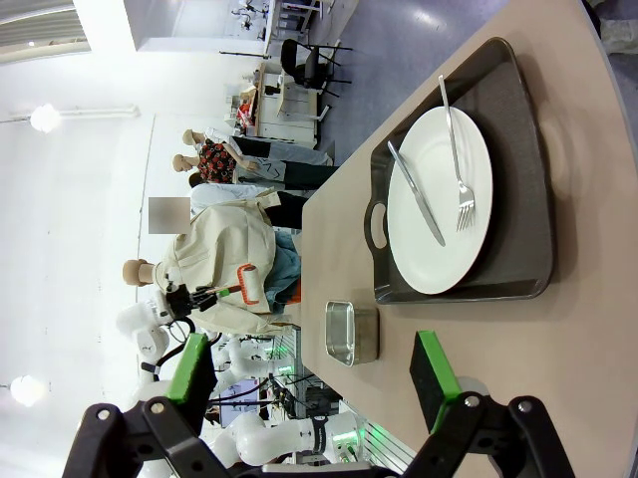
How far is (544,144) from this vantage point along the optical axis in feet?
1.030

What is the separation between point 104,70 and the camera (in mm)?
3724

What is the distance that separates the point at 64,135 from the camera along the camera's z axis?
4125 mm

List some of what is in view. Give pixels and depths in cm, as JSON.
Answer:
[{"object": "plate", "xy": [439, 199], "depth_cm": 48.2}]

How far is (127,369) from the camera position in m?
4.004

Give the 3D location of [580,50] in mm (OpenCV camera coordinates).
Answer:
(255, -191, 249)

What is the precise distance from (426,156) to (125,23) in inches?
167.28

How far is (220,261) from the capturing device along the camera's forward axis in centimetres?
172.8

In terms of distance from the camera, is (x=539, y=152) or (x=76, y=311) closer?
(x=539, y=152)

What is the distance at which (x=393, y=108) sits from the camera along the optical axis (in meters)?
2.397

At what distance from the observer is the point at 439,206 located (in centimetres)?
48.2

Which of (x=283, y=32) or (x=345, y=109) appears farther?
(x=283, y=32)

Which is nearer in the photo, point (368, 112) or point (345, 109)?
point (368, 112)

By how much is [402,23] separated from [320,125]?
2.117 meters

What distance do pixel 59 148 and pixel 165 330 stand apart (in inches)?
188.98

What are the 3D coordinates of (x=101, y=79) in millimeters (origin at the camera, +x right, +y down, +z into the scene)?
(-2941, -2232, 3858)

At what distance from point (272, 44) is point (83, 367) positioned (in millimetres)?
4871

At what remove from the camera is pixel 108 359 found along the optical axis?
393.7cm
